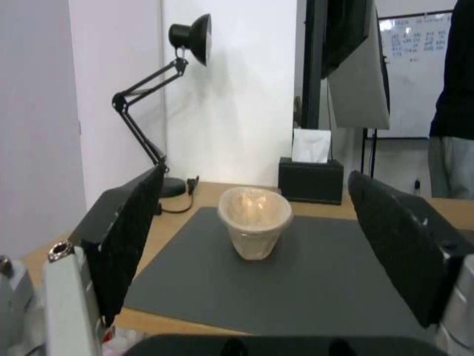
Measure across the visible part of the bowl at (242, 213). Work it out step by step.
True span ~ 14.3 cm
Endpoints: (219, 198), (278, 237)
Span in pixels = sqrt((278 - 219)**2 + (237 - 198)**2) = 71 px
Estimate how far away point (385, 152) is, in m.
2.613
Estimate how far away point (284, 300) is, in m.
0.373
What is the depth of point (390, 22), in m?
2.291
